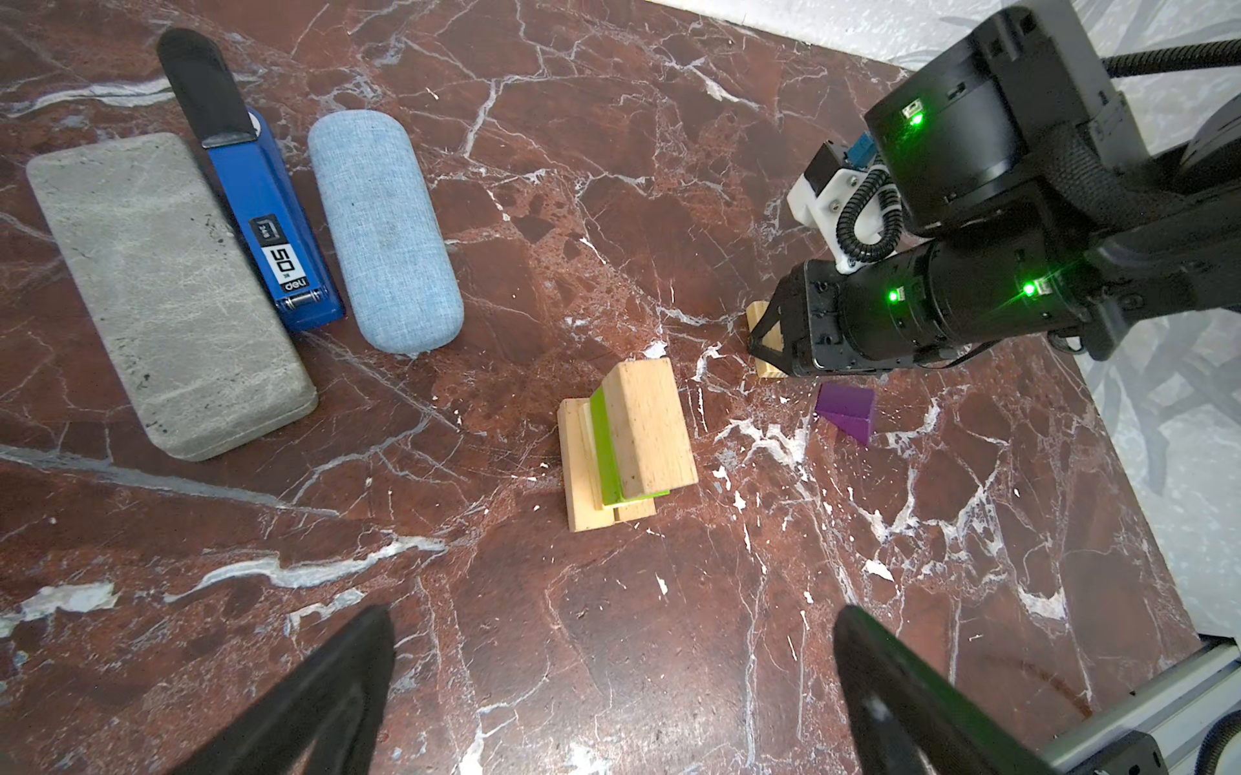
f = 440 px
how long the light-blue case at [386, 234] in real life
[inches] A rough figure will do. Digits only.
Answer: 6
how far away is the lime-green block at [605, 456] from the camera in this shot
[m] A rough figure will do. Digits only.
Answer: 0.24
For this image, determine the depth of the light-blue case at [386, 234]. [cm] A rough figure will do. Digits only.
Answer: 26
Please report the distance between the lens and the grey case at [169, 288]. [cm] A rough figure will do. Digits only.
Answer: 22
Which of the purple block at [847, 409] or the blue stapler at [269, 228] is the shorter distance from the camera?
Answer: blue stapler
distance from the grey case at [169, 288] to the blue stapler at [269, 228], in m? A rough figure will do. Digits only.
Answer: 0.05
